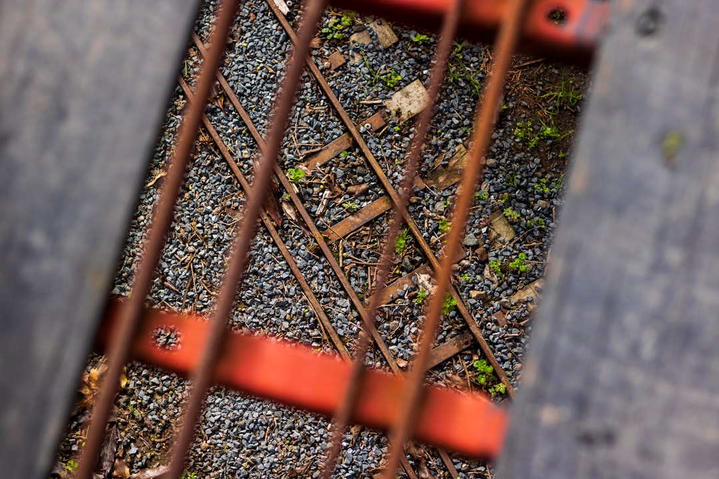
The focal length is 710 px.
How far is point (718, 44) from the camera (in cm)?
46.4
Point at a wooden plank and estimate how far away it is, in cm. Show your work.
Pixel: (343, 143)
Endpoints: (307, 166), (383, 117)
Size in the image = √((383 - 307)² + (166 - 117)²) = 90 px
Physical size ≈ 14.0 cm
Distance from the camera = focal length · physical size / size in the image = 710 · 14.0 / 90 = 110.4 cm
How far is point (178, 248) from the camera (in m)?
1.112
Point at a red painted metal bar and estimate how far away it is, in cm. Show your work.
Pixel: (317, 382)
Endpoints: (105, 322), (502, 434)
Size in the image = √((502 - 105)² + (434 - 322)²) = 412 px
Physical size ≈ 29.6 cm
Distance from the camera = focal length · physical size / size in the image = 710 · 29.6 / 412 = 51.0 cm
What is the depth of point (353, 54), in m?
1.106
